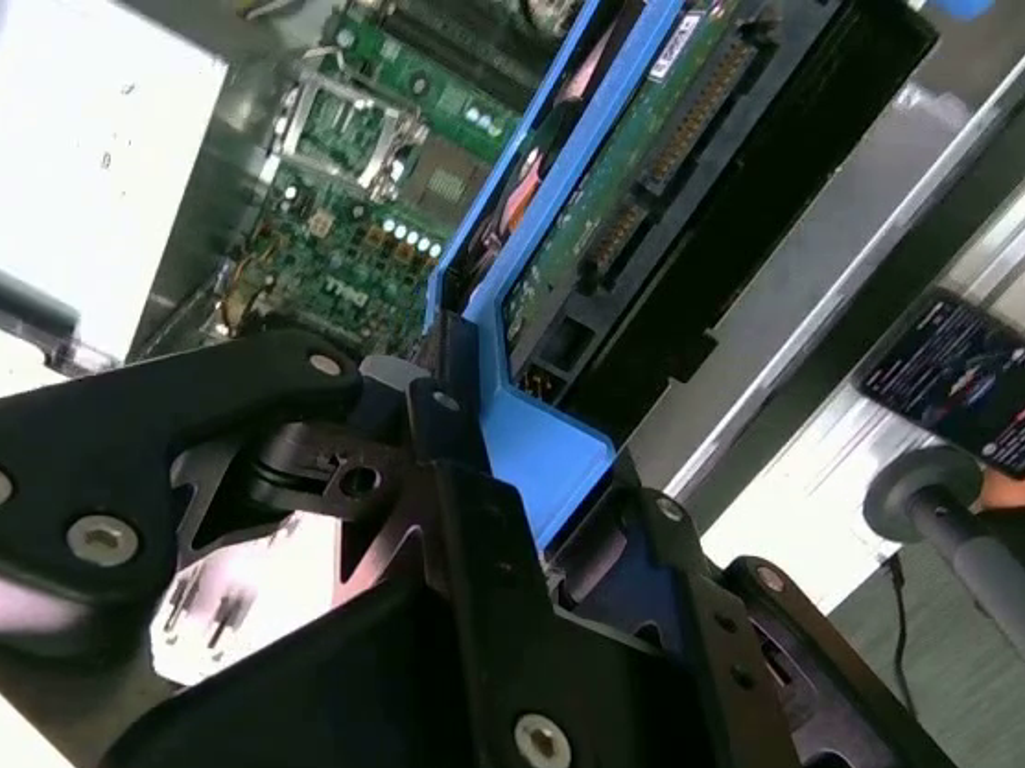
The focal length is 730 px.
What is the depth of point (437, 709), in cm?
6.9
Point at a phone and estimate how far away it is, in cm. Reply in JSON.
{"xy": [954, 369], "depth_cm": 46.3}
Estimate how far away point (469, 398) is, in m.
0.127
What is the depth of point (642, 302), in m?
0.128
